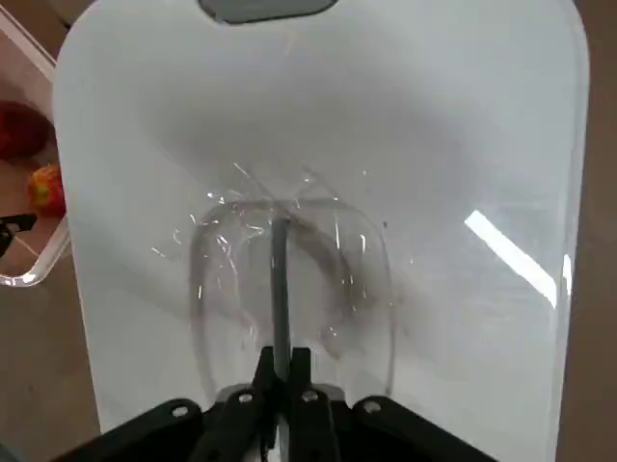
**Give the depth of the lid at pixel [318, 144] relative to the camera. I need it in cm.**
It's roughly 16.3 centimeters from the lens.

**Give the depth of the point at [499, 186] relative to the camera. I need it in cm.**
It's roughly 15.5 centimeters from the lens.

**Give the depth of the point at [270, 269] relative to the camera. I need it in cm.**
It's roughly 17.3 centimeters from the lens.

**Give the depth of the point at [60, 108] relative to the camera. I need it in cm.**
It's roughly 16.5 centimeters from the lens.

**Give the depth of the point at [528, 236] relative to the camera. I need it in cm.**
It's roughly 15.7 centimeters from the lens.

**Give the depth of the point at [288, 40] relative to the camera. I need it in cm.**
It's roughly 15.3 centimeters from the lens.

